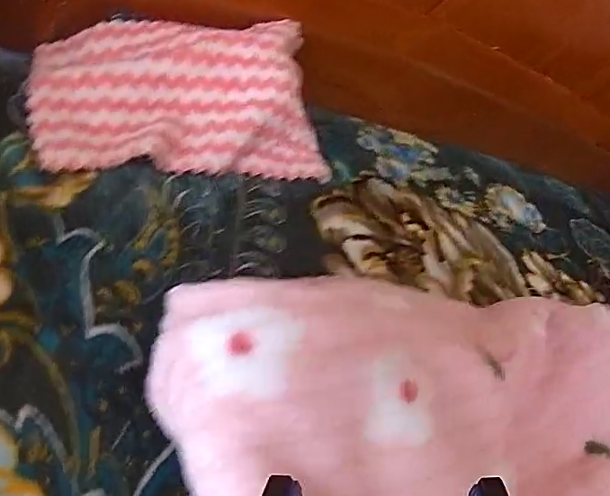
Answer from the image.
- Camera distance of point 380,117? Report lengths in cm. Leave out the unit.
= 53.0
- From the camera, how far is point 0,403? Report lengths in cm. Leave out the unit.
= 18.0
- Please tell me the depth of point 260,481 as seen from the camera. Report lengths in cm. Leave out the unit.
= 15.3
